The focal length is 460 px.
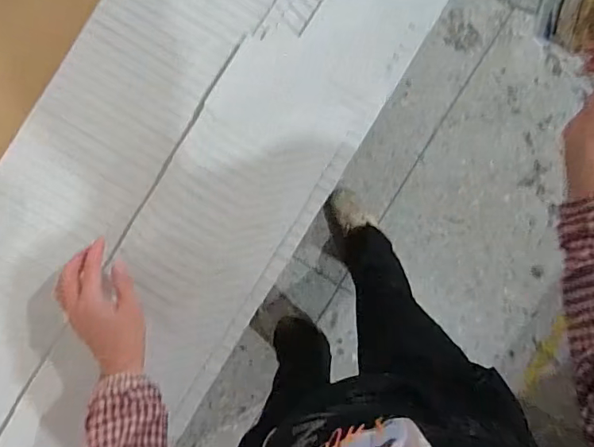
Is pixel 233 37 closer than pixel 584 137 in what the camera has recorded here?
No

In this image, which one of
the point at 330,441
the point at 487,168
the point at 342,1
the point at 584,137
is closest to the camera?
the point at 330,441

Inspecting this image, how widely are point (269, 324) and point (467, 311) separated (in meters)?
0.567

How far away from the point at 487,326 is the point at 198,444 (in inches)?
34.92

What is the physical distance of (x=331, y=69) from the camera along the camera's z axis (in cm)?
56.4

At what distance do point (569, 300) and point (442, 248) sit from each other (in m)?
0.963

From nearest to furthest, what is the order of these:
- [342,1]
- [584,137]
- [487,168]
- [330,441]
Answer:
[330,441], [584,137], [342,1], [487,168]

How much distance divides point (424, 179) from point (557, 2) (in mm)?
885

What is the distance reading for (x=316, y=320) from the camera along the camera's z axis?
136.1 cm

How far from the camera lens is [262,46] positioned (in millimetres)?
565

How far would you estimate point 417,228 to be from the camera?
1.356m

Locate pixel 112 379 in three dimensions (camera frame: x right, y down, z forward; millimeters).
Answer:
(-187, 156, 493)

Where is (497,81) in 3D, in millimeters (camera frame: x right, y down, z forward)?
(606, -429, 1345)

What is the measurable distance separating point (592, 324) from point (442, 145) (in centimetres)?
99.7

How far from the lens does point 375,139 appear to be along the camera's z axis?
131.1 centimetres

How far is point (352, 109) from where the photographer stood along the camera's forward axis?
1.850 feet

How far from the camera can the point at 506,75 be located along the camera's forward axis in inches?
53.01

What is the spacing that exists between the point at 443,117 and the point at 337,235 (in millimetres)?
464

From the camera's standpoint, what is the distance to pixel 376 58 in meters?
0.565

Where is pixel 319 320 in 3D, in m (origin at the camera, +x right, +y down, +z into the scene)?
(0.066, 0.269, 1.357)

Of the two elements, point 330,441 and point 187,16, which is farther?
point 187,16

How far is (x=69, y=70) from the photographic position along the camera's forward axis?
0.574 metres

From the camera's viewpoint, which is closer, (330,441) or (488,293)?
(330,441)
